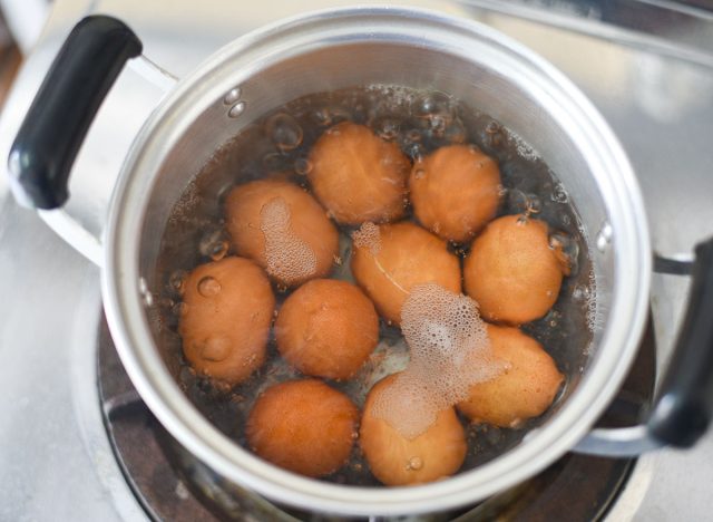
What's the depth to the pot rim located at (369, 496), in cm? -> 40.4 cm
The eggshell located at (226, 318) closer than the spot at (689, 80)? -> Yes
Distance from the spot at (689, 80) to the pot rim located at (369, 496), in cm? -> 29.8 cm
